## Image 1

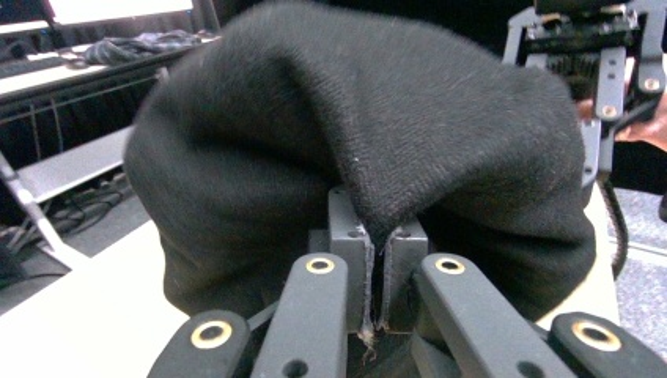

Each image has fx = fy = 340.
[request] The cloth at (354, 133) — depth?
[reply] 8.0 centimetres
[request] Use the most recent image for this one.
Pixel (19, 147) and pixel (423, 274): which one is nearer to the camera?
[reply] pixel (423, 274)
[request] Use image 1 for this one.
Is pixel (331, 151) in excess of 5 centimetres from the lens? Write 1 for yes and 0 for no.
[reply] 1
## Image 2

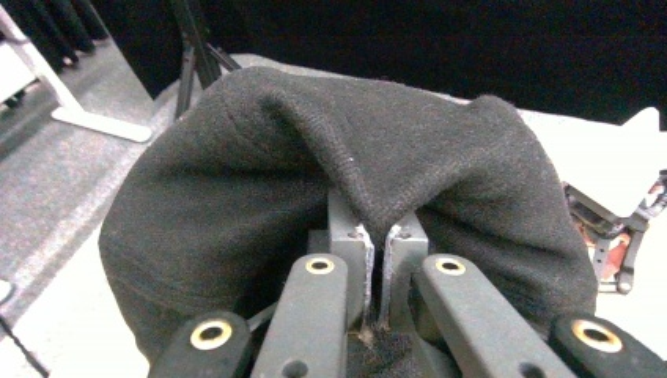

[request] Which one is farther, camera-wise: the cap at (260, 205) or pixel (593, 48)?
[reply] pixel (593, 48)
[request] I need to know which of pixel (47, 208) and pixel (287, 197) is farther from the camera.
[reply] pixel (47, 208)
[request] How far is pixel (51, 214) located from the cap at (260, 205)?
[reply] 153.1 centimetres
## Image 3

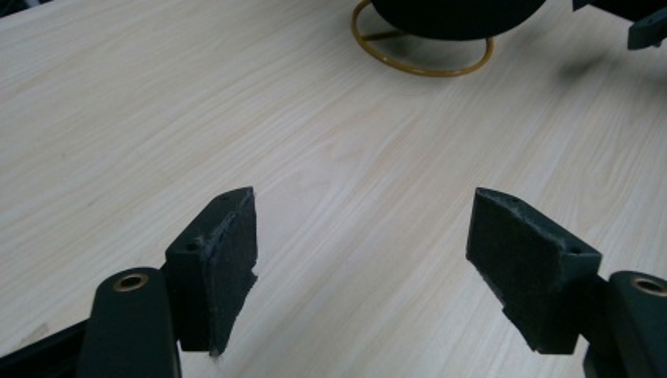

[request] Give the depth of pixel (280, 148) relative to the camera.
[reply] 27.5 centimetres
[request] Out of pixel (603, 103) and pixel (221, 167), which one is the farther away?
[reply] pixel (603, 103)
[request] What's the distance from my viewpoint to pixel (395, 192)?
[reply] 26.1 centimetres
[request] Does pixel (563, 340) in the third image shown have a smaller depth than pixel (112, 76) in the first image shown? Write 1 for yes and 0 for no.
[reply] 1
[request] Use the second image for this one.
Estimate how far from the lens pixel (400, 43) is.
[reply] 128.6 centimetres
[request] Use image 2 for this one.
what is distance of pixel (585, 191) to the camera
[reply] 30.6 centimetres
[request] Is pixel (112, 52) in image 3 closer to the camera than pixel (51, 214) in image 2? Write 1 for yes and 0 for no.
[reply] 1
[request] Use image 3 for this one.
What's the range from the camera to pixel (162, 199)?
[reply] 24.0 centimetres
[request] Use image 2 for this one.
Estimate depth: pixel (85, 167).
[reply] 137.7 centimetres
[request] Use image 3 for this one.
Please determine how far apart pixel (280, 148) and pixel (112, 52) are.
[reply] 20.0 centimetres
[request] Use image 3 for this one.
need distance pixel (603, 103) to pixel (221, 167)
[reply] 37.4 centimetres
